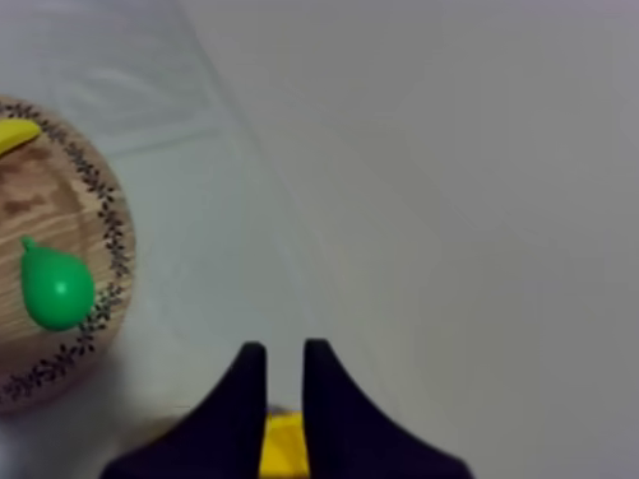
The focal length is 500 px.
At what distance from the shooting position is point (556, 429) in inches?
18.64

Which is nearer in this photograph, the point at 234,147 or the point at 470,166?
the point at 470,166

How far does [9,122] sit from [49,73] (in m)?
0.10

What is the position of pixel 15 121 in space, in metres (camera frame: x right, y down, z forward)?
(-0.281, -0.110, 0.389)

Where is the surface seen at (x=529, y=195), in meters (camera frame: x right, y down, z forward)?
(0.200, -0.042, 0.442)

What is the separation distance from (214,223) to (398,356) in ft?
0.86

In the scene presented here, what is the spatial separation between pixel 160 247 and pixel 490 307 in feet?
1.12

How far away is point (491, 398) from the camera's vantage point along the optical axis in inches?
20.17

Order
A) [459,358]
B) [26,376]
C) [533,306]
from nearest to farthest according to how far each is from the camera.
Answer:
1. [26,376]
2. [533,306]
3. [459,358]

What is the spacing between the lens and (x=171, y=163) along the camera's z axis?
517 millimetres

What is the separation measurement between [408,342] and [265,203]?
231 millimetres

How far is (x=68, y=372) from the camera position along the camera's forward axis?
36.9 cm

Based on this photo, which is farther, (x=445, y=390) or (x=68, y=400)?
(x=445, y=390)

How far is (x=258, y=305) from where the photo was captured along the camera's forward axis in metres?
0.53

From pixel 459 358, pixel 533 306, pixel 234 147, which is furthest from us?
pixel 234 147

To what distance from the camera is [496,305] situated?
0.49 metres

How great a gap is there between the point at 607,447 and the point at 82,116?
2.196 ft

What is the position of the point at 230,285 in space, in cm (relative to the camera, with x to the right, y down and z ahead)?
(-9.3, 4.9, 51.2)

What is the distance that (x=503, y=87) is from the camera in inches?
16.81

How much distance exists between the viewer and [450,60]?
1.468ft

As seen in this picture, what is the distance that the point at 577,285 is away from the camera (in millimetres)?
435

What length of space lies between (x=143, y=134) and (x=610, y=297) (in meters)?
0.51
